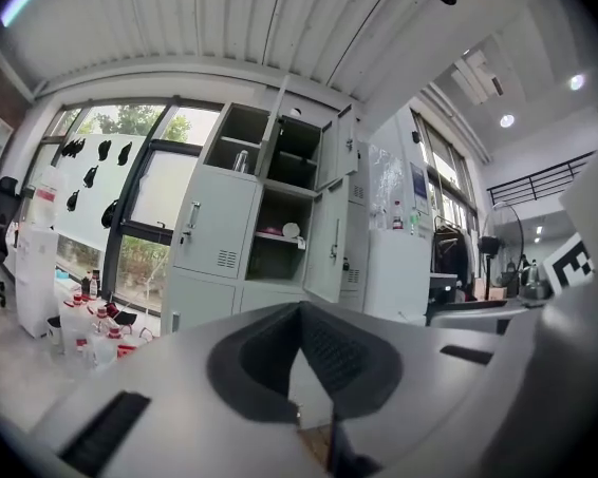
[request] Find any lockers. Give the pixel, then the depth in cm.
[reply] 265,232, 74.2 centimeters
